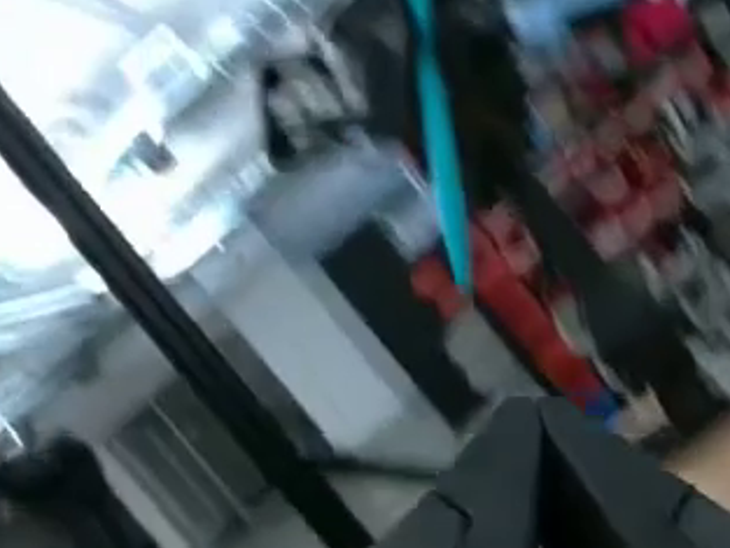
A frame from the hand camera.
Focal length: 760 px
Need the closer of the point at <215, 493> and the point at <26, 129> to the camera. Answer: point at <26, 129>
What distance is there between the point at <3, 297> and the point at <337, 92>? I need it in meters. No need to be exact. Leave out the unit. Answer: 4.7
How far is the point at <192, 532> from me, looking through this camera? I need it in meters. No need to be exact. Leave out the unit. Answer: 4.9
From where this photo was taken, how far away is the point at <117, 187>? I need it in meters. No need to be exact. Leave out the unit. Answer: 4.5
From the camera, how far is the point at <337, 92>? I need it in meters. No need to be exact. Leave out the unit. Answer: 0.4
Distance of the point at <374, 113> from the lens? I need it in meters. No need to be exact. Leave out the unit. Answer: 0.4
Please tell me the depth of the point at <3, 297> as seen from the camera. I need it in meters. No need to be exact. Leave out the unit. Answer: 4.6
